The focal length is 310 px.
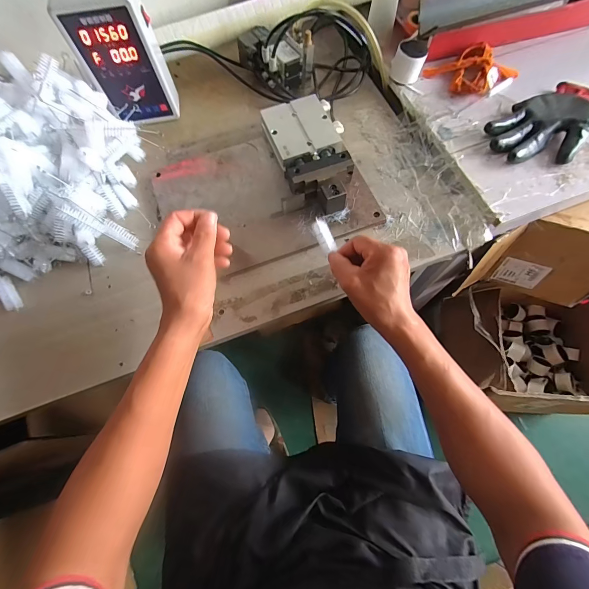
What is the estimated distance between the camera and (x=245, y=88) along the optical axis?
0.595 m

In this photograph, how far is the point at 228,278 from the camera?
44.1 centimetres

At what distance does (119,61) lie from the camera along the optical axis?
0.461 m

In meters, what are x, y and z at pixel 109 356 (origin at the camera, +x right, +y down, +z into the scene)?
(-0.245, 0.083, 0.409)

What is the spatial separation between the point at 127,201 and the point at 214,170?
0.143 m

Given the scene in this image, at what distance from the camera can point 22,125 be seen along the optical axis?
0.421m

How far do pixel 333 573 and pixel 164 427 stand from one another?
0.877 ft

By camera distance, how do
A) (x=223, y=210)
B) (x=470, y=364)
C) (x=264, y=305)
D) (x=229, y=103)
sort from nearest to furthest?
(x=264, y=305)
(x=223, y=210)
(x=229, y=103)
(x=470, y=364)

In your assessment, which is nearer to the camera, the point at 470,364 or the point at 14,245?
the point at 14,245

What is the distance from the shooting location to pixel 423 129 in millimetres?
510

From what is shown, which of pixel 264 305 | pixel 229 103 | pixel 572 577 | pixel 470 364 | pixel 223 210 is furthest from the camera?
pixel 470 364

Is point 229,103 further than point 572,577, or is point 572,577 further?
point 229,103

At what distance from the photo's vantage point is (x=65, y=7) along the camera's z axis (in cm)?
39.7

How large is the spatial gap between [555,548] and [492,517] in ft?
0.193

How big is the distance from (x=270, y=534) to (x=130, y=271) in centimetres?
41.6

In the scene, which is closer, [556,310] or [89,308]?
[89,308]

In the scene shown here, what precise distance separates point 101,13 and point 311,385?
3.239 feet

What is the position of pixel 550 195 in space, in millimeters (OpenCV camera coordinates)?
(373, -144, 450)

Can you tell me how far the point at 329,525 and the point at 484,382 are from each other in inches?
19.82

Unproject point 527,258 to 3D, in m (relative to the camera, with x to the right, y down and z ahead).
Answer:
(0.501, -0.077, 0.663)

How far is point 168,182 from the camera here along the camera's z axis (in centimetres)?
49.7

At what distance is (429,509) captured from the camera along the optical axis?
0.429 m

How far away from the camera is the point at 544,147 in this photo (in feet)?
1.593
